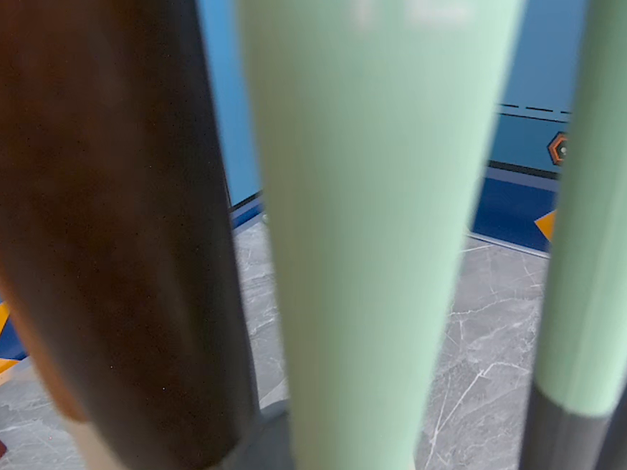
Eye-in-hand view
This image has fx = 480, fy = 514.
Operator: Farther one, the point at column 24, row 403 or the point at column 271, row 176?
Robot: the point at column 24, row 403
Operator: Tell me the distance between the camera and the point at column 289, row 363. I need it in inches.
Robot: approx. 2.0 inches
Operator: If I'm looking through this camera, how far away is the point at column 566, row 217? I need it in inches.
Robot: approx. 2.1 inches
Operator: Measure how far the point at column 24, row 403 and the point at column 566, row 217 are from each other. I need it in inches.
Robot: approx. 22.0 inches
